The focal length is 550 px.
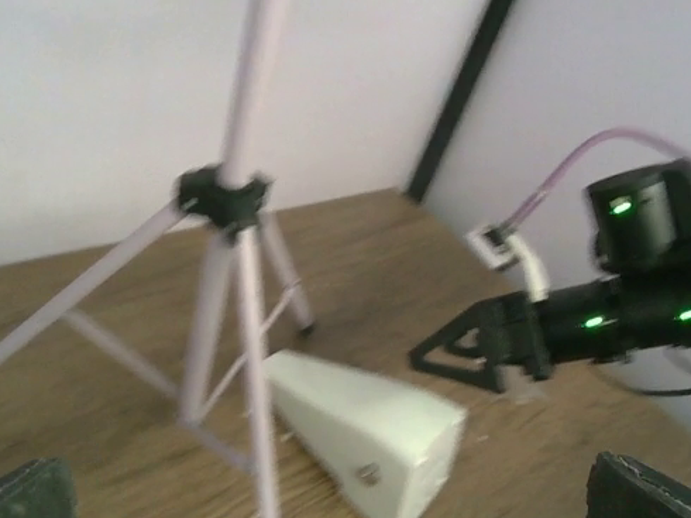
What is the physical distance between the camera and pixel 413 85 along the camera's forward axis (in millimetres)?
862

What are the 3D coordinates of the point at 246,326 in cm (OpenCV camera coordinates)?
(-6.0, 4.1, 33.1)

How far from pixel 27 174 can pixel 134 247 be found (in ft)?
0.928

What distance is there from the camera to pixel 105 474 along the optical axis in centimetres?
44.4

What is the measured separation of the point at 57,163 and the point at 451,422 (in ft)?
1.536

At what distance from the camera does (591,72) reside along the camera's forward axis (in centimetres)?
78.4

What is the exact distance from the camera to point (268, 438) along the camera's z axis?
1.136ft

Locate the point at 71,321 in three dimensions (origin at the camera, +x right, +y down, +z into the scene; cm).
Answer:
(-21.0, 4.7, 41.2)

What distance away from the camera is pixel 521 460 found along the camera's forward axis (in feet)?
1.942

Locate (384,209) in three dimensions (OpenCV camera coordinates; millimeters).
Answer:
(63, -81, 924)

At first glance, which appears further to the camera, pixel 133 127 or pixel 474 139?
pixel 474 139

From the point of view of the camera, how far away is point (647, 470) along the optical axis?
0.082 meters

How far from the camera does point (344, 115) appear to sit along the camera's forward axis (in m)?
0.803

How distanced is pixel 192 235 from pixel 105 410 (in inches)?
11.42

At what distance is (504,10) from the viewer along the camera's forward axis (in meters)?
0.843

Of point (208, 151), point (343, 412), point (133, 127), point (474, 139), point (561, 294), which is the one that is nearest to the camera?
point (561, 294)

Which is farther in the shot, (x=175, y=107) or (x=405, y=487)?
(x=175, y=107)

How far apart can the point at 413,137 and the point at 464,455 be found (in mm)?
555

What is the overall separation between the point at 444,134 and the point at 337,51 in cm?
30.6

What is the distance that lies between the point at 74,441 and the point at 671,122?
77.5cm

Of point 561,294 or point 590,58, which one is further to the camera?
point 590,58

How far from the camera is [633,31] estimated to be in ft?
2.411

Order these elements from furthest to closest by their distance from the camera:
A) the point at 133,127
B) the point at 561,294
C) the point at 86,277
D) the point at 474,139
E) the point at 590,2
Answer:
1. the point at 474,139
2. the point at 590,2
3. the point at 133,127
4. the point at 561,294
5. the point at 86,277
